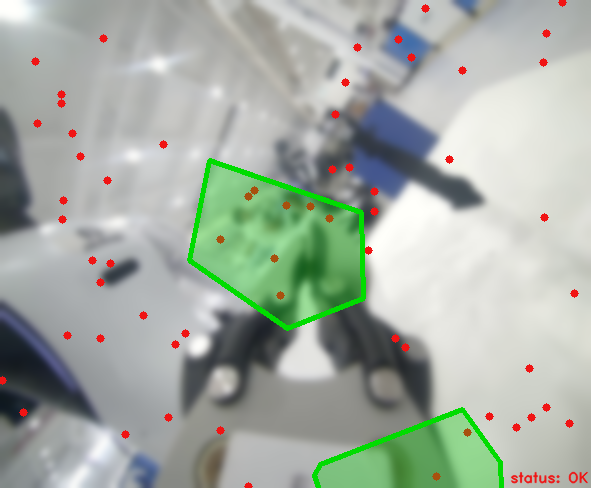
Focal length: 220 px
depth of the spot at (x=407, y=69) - 4.60 m
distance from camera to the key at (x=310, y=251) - 0.11 m
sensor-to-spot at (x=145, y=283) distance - 0.38 m
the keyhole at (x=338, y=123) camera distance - 0.31 m
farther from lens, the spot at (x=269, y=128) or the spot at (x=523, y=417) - the spot at (x=269, y=128)
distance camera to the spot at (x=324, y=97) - 5.97 m
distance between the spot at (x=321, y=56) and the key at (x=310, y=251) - 7.28 m
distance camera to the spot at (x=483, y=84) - 1.92 m
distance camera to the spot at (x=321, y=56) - 5.69 m
